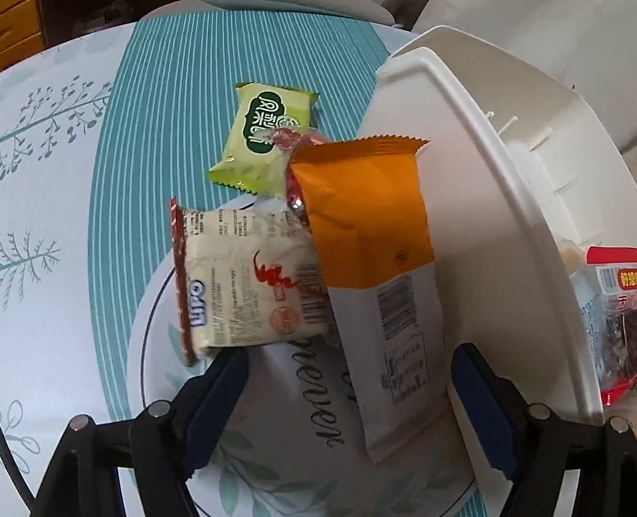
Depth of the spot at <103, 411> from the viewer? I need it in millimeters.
Depth: 95 mm.
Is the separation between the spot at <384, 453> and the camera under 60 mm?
no
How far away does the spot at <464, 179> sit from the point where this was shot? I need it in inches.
3.7 in or so.
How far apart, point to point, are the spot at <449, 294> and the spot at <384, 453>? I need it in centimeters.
About 7.8 cm.
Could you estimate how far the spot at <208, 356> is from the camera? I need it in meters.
Its depth is about 0.112 m.
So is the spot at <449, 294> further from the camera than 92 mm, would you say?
yes
